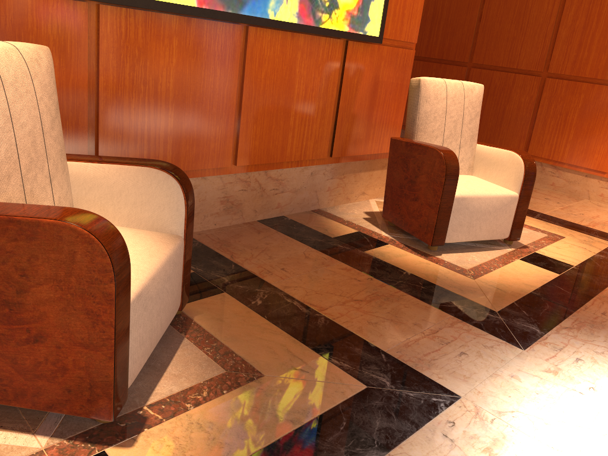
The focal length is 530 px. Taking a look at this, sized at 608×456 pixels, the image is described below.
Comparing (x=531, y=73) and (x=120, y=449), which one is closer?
(x=120, y=449)

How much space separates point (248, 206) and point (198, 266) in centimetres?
73

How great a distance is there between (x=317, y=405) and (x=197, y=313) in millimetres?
675

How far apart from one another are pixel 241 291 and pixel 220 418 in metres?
0.82

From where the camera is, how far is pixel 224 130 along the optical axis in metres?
2.82

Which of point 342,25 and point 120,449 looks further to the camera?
point 342,25

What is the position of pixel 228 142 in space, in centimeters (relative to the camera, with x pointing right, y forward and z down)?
(-41, 286, -35)

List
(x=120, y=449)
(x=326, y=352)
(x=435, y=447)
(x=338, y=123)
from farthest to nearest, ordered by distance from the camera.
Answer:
(x=338, y=123) → (x=326, y=352) → (x=435, y=447) → (x=120, y=449)

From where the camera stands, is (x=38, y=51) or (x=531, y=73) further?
(x=531, y=73)

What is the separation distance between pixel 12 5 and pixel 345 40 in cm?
192

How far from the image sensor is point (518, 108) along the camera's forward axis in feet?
17.3

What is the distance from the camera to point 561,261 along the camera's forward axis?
3.22 m

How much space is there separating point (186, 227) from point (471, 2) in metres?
4.73

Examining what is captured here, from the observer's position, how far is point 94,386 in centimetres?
138

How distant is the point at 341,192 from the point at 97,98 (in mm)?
1904

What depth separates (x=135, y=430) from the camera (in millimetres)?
1453

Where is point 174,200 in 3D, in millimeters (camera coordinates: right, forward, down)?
(-460, 1874, -23)

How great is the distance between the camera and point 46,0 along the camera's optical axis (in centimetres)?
204

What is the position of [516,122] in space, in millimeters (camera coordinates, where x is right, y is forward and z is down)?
(2149, 5311, -857)

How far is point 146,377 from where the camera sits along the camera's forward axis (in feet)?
5.49

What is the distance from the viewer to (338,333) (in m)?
2.08

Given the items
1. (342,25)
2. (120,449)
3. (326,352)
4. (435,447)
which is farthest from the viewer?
(342,25)

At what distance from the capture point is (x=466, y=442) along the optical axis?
1570 mm
